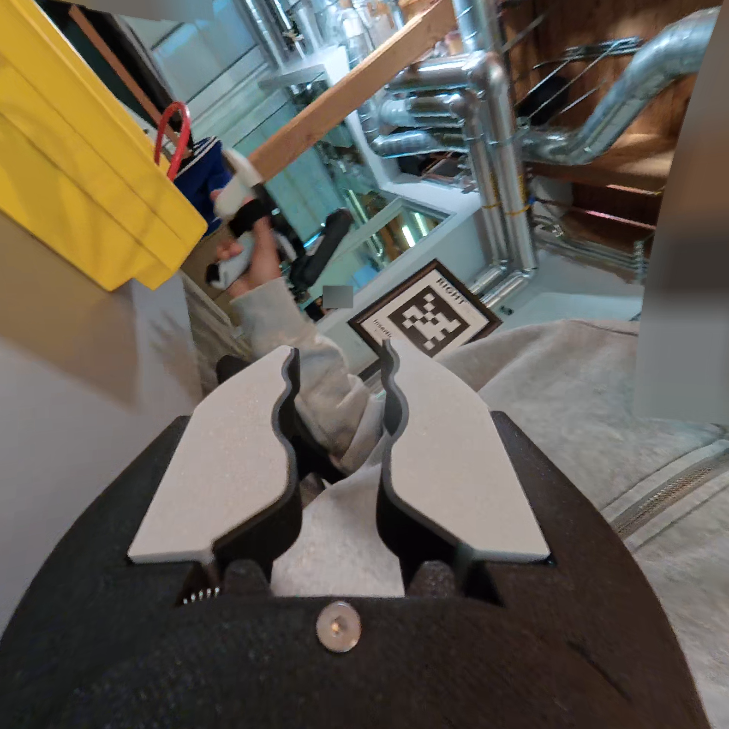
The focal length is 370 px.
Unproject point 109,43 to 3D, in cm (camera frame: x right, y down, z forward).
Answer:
(-83.8, -105.0, 119.6)

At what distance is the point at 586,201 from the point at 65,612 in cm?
405.1

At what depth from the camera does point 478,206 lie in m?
3.29

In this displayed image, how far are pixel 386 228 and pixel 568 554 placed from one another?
5031 millimetres

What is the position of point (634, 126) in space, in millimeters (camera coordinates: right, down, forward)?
(1840, -1633, 2703)

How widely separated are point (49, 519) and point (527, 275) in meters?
3.47

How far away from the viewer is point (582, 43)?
270.1 cm

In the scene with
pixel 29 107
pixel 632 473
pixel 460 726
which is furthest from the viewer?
pixel 632 473

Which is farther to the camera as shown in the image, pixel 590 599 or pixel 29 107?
pixel 29 107

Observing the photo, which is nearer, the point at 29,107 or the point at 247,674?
the point at 247,674

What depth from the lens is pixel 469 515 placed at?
69 millimetres

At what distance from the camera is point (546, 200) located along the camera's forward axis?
9.981ft

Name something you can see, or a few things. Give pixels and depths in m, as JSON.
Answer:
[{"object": "yellow bin", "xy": [22, 122], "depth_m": 0.219}, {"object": "grey zipped jacket", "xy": [621, 482], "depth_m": 0.274}, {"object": "black-and-white marker card", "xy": [424, 314], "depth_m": 0.953}]

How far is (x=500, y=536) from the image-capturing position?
0.07 metres

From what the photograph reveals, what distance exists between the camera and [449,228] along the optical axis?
10.818 ft

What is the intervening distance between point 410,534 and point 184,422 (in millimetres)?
58

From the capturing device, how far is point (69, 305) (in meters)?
0.24

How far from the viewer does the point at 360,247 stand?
475.4cm
